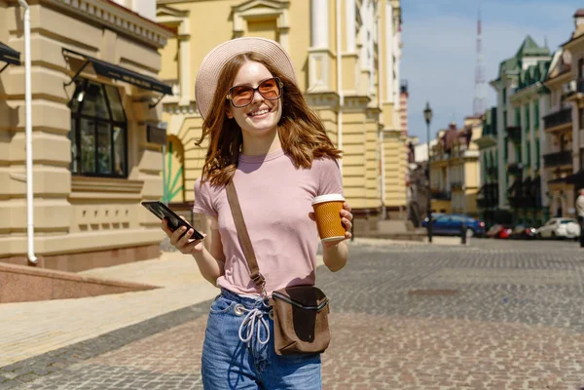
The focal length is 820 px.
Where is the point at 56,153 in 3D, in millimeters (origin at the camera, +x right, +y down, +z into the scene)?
(-3922, -690, 13758)

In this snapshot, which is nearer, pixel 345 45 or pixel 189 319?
pixel 189 319

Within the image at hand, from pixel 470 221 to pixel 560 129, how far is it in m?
11.4

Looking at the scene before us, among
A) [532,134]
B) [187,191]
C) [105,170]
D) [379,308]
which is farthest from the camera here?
[532,134]

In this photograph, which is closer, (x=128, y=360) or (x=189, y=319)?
(x=128, y=360)

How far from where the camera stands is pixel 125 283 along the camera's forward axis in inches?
472

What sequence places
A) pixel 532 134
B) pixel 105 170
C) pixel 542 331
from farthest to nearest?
pixel 532 134, pixel 105 170, pixel 542 331

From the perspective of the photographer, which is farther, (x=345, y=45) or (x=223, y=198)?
(x=345, y=45)

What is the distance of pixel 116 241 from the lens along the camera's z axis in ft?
52.8

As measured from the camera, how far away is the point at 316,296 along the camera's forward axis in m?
2.99

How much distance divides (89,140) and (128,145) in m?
1.66

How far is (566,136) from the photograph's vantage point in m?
60.6

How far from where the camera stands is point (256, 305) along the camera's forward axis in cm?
298

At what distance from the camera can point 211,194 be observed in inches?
123

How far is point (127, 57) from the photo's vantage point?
16609mm

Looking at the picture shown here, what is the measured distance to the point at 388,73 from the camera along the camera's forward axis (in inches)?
1815

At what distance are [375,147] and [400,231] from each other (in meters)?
3.79

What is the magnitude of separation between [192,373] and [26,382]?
1.29m

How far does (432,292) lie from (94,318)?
560 centimetres

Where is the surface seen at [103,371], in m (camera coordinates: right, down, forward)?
(-1.57, 1.47, 6.86)

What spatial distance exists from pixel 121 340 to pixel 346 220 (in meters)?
5.88

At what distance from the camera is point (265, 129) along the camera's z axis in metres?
3.10

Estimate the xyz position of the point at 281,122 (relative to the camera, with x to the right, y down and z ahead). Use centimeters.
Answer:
(-4, -29, 324)
